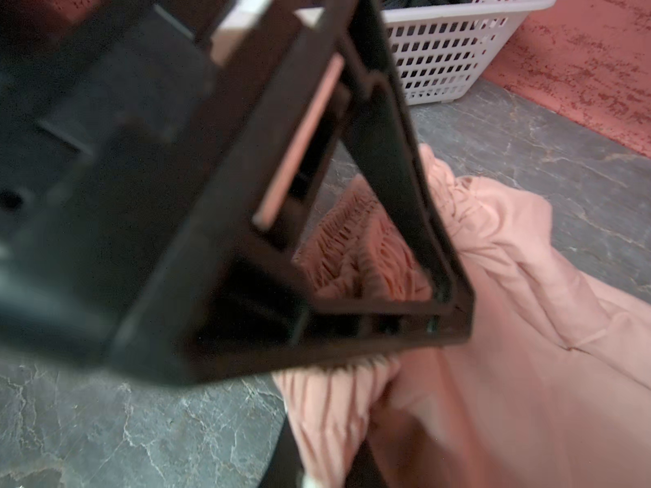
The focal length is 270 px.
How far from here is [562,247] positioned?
23.5 centimetres

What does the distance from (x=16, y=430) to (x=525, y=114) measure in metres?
0.521

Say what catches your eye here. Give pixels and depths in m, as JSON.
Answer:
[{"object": "white perforated basket", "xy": [449, 55], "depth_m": 0.274}]

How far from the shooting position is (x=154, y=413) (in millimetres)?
159

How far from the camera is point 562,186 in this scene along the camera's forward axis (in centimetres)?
27.5

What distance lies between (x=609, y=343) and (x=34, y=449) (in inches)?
13.29

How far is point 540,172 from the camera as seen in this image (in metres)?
0.284

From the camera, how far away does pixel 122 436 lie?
153mm

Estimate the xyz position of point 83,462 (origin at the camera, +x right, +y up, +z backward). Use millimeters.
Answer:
(-131, -111, -146)

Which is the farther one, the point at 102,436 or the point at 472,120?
the point at 472,120

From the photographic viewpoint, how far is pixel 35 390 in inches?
6.40

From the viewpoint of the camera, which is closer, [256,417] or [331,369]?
[331,369]

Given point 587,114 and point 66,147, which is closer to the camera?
point 66,147

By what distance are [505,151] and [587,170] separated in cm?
7.9

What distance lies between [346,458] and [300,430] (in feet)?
0.041

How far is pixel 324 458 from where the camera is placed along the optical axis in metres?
0.062

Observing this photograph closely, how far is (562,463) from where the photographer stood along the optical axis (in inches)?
6.05

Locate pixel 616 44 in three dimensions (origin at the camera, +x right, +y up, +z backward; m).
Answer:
(0.314, 0.203, -0.303)
